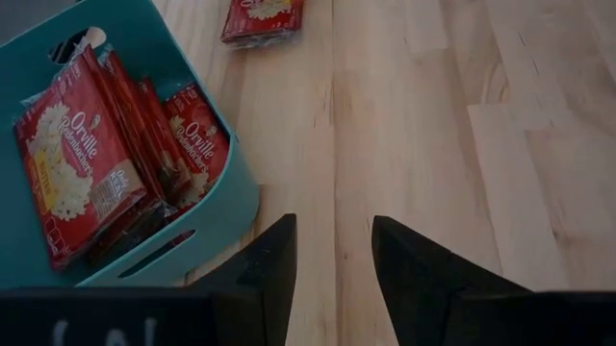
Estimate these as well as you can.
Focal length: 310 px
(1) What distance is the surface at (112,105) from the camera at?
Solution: I'd say 26.5 centimetres.
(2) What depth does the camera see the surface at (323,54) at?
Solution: Its depth is about 37.9 centimetres.
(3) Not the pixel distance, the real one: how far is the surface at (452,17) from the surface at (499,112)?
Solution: It comes to 14.1 centimetres.
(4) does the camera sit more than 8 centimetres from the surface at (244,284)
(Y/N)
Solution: N.
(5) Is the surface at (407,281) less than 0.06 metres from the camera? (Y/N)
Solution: N.
